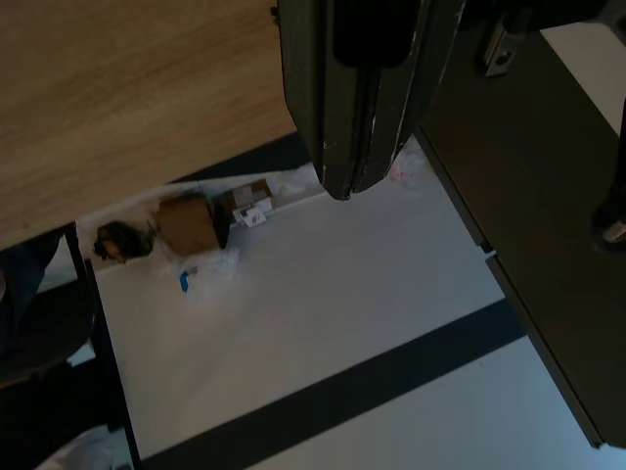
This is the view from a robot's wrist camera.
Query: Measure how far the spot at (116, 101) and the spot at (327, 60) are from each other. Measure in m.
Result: 0.289 meters.
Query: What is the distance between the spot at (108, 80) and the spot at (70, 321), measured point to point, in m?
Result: 0.873 meters.
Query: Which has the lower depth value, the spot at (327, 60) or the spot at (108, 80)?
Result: The spot at (327, 60).
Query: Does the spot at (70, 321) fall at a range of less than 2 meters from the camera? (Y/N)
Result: Y.
